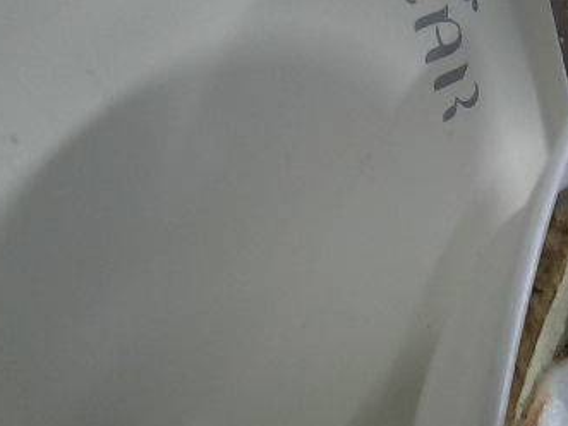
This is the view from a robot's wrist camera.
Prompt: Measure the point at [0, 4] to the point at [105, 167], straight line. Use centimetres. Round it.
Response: Somewhere around 3 centimetres.

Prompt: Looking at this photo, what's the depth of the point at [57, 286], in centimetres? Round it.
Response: Depth: 15 centimetres.

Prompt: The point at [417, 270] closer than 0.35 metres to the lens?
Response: Yes

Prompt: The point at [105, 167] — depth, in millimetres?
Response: Somewhere near 159 millimetres.

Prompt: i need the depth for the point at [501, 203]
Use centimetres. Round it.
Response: 30 centimetres or so.

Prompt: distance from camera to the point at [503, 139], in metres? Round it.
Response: I'd estimate 0.30 metres.

